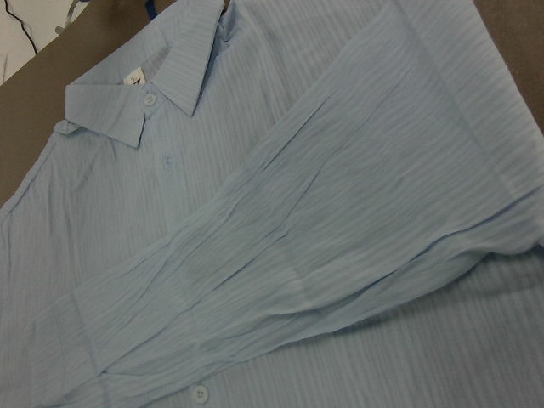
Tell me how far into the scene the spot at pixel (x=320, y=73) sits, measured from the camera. 0.292 m
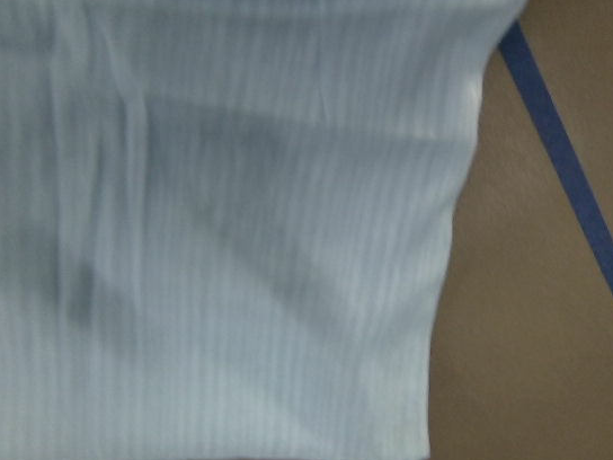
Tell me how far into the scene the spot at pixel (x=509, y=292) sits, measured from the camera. 0.222 m
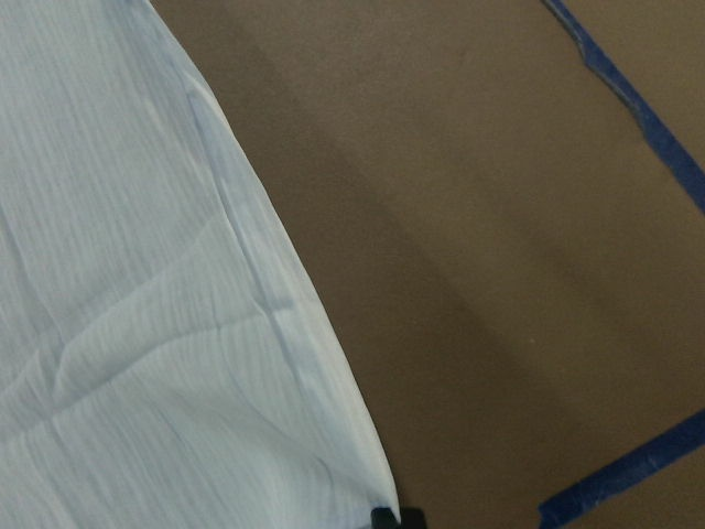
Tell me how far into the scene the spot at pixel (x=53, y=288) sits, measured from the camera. 0.234 m
